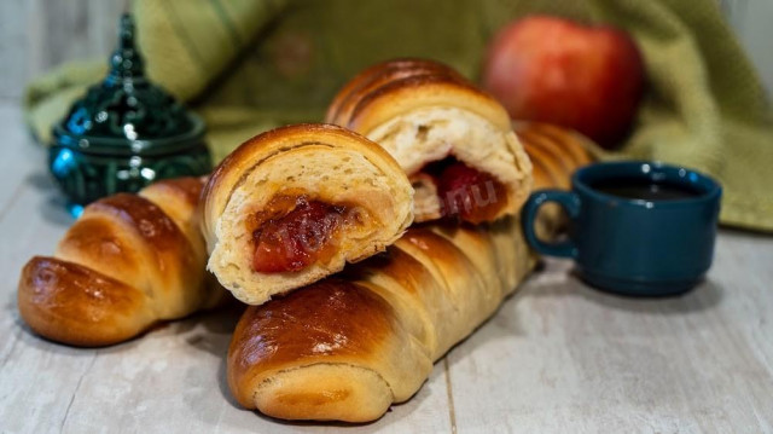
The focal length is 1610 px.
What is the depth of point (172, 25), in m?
0.847
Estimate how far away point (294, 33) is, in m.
0.920
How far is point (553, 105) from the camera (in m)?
0.872
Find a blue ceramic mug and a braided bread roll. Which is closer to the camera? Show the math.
Blue ceramic mug: pixel (635, 225), depth ≈ 69.4 cm
Braided bread roll: pixel (375, 324), depth ≈ 60.3 cm
Compare the depths: 60.3 < 69.4
Closer to the camera: braided bread roll
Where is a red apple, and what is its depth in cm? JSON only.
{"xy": [567, 75], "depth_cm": 86.9}
